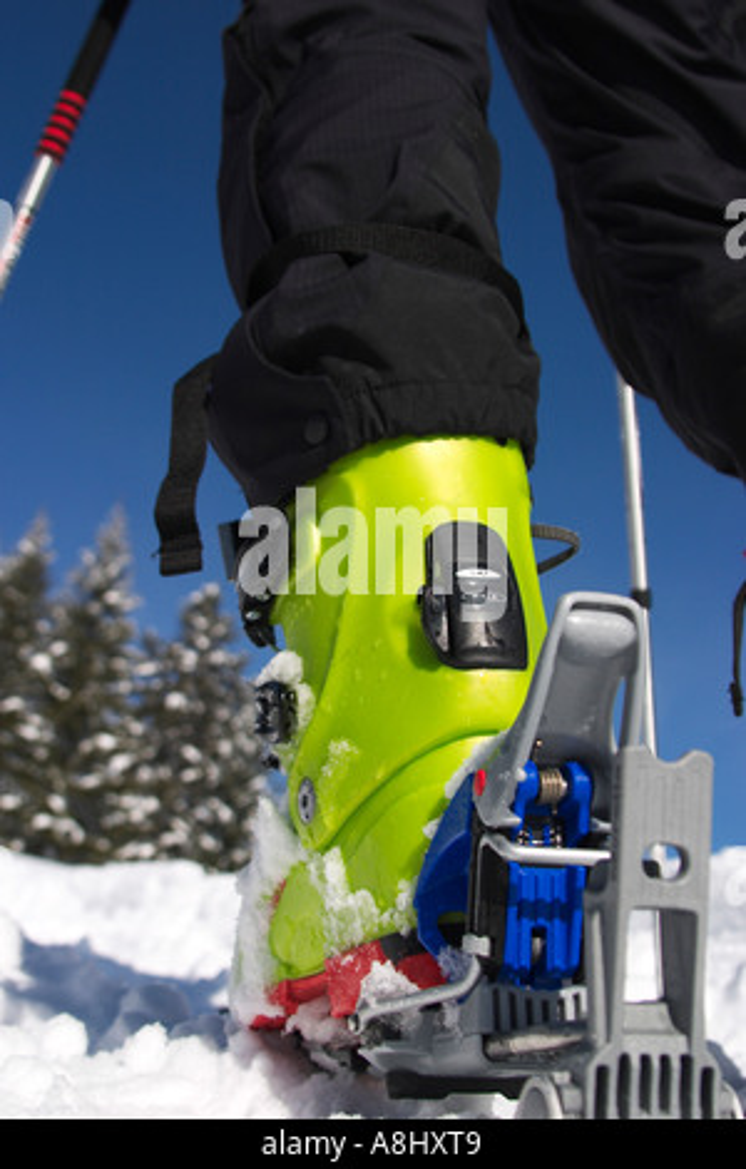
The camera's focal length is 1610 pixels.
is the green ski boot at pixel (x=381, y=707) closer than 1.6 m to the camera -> Yes.
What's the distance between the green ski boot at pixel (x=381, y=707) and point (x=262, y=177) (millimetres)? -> It comes to 258 mm.
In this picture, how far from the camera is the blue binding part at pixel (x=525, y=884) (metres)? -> The camera is 0.622 m from the blue binding part at pixel (x=525, y=884).
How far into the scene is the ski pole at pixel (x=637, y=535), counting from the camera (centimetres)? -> 115.9 cm from the camera.
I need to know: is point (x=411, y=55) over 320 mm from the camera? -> Yes.
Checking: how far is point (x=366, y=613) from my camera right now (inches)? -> Somewhere near 28.2 in.
